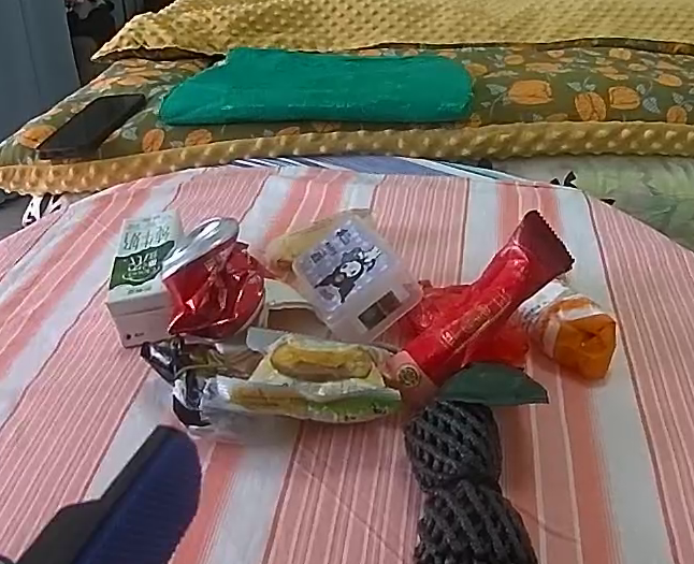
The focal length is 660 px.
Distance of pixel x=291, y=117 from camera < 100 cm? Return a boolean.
true
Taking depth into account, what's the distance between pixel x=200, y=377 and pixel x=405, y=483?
It comes to 0.129 m.
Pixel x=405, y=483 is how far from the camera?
The camera is 0.327 m from pixel x=405, y=483.
